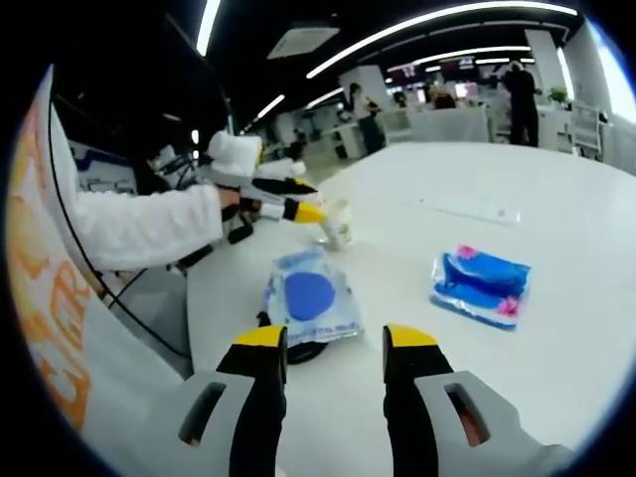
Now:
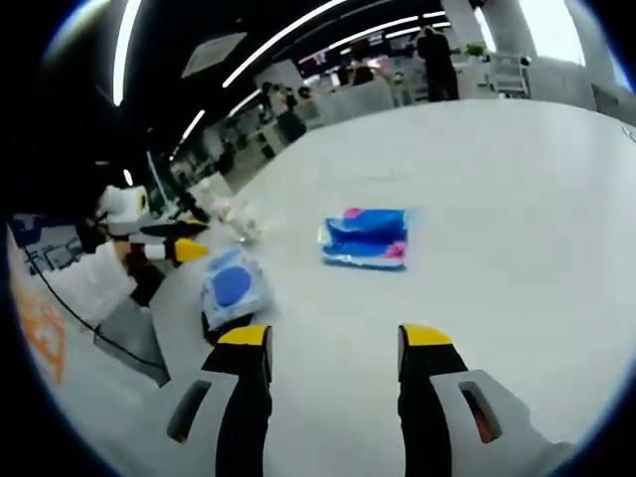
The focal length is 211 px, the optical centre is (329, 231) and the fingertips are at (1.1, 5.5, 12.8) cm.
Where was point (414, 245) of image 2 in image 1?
[526, 305]
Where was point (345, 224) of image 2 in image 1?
[461, 263]
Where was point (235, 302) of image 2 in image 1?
[313, 319]
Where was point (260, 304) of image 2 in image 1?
[351, 333]
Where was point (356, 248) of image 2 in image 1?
[469, 294]
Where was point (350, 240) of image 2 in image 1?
[463, 283]
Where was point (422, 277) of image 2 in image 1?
[535, 345]
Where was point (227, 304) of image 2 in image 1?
[302, 318]
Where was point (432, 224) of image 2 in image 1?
[542, 286]
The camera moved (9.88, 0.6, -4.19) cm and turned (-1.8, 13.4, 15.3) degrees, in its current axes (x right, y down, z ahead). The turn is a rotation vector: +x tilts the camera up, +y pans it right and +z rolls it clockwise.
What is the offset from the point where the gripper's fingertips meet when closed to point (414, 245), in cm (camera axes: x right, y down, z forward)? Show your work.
Same point in image 1: (526, 305)
Lens distortion: too large to triangulate
Depth ≈ 26.1 cm
Right of the camera ≈ 11.2 cm
Down from the camera ≈ 1.7 cm
Offset = (right, down, depth) - fingertips = (11.2, 1.7, 26.1) - (1.1, 5.5, 12.8) = (10.1, -3.8, 13.3) cm
Between the fingers? no
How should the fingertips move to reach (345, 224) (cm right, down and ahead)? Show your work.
Same point in image 1: (461, 263)
Lens distortion: too large to triangulate
Depth ≈ 31.8 cm
Right of the camera = (x - centre x) · depth / focal length = (345 - 329) · 31.8 / 211 = 2.4 cm
Down from the camera = (y - centre y) · depth / focal length = (224 - 231) · 31.8 / 211 = -1.1 cm
Offset = (right, down, depth) - fingertips = (2.4, -1.1, 31.8) - (1.1, 5.5, 12.8) = (1.3, -6.6, 19.0) cm
Between the fingers? no
